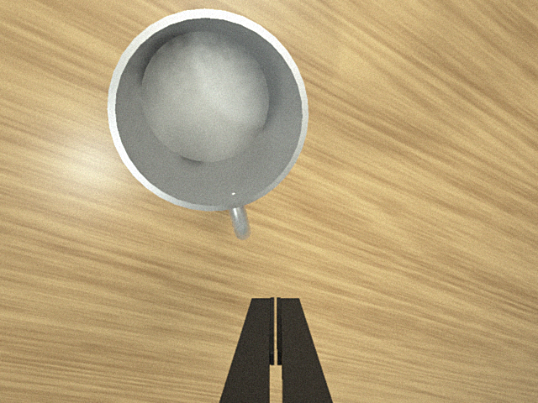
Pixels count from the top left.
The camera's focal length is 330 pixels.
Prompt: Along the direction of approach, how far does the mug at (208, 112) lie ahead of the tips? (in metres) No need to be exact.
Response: 0.14 m

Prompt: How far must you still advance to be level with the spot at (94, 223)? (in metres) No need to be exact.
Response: 0.10 m

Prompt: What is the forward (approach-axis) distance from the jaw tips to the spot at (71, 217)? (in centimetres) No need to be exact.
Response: 10 cm

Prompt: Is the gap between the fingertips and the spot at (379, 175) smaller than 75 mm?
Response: No

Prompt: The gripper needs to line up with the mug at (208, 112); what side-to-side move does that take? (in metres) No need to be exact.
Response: Left 0.05 m

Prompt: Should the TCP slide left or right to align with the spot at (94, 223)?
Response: Left

